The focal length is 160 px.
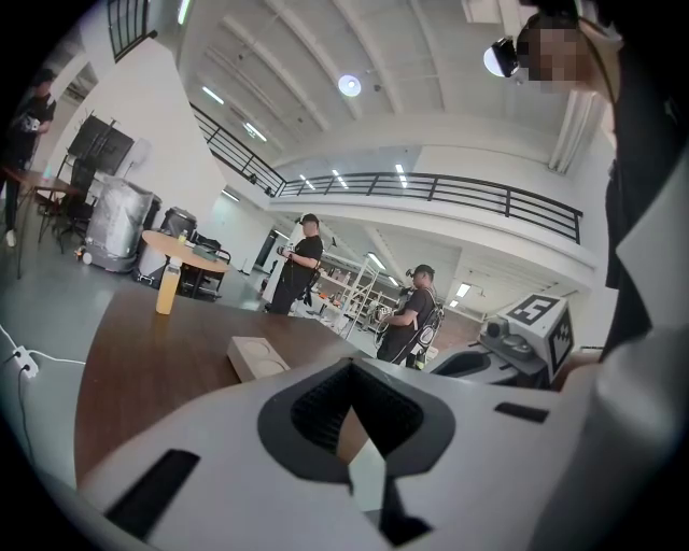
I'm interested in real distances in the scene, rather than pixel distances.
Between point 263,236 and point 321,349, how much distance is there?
22.013ft

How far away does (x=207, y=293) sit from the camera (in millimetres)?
2001

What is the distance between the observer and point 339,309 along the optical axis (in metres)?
2.767

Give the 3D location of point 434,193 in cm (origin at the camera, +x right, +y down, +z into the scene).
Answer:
(154.2, -151.5, 252.5)

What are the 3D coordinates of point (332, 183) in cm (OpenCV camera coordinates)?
(-42.4, -250.8, 396.1)

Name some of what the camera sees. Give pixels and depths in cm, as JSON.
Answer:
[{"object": "box", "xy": [256, 358], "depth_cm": 37.9}]

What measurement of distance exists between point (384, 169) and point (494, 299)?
5687 millimetres

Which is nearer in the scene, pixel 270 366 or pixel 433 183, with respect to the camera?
pixel 270 366

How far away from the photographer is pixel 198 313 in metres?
0.495

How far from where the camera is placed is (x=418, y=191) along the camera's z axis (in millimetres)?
2734

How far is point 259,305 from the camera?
10.207ft

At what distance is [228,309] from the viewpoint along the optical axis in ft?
2.222

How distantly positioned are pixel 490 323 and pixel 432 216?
8.420 ft

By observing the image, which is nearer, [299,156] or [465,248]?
[465,248]

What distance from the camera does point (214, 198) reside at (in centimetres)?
271.4

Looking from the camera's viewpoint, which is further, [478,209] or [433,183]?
[433,183]

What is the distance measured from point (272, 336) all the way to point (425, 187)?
3366 millimetres

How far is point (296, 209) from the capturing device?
401.9 centimetres
